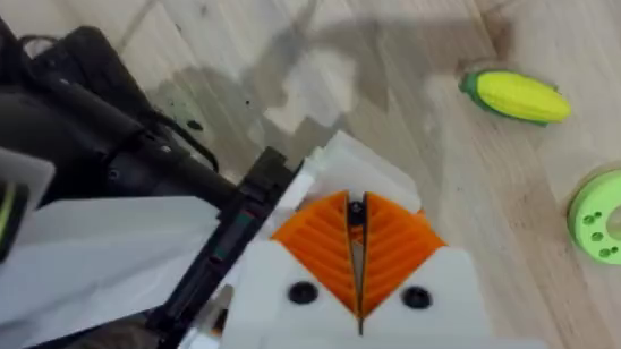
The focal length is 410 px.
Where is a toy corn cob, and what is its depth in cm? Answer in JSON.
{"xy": [517, 94], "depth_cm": 33.0}
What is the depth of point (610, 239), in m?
0.375
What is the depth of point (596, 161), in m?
0.374
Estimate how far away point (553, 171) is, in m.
0.378
